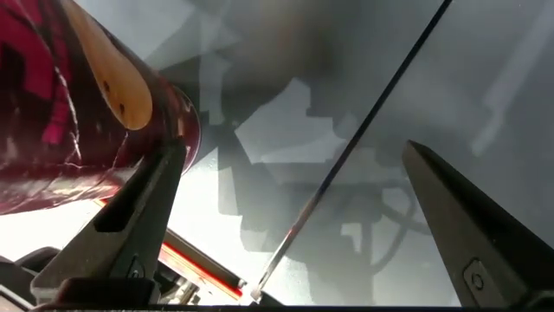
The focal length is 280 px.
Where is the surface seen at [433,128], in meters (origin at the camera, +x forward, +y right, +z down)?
(0.191, 0.108, -0.018)

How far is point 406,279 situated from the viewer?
0.182 metres

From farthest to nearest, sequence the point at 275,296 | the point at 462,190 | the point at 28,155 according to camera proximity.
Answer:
the point at 275,296
the point at 462,190
the point at 28,155

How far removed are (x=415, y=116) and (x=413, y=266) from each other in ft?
0.326

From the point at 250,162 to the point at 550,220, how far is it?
0.671 ft

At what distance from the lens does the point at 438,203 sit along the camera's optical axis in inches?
3.82

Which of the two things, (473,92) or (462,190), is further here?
(473,92)

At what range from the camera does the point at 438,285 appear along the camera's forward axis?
18.2 centimetres

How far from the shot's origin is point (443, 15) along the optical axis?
0.642 ft

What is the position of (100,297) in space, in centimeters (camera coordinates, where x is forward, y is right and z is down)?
(6.1, -3.7, 3.1)

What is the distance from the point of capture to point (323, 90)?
19.1 cm

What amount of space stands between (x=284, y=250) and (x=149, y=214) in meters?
0.113

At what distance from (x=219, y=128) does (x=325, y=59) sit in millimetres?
86

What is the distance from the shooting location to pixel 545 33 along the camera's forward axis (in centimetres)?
19.9

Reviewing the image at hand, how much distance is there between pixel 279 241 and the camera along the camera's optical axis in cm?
18.3

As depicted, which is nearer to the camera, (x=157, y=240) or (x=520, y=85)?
(x=157, y=240)

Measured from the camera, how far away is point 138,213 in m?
0.082

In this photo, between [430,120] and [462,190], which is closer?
[462,190]

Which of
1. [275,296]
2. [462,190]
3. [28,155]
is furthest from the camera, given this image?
[275,296]

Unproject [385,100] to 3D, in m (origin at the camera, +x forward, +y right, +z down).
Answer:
(0.192, 0.076, -0.036)

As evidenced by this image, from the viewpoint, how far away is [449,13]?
7.80 inches

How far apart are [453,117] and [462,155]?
0.027 metres
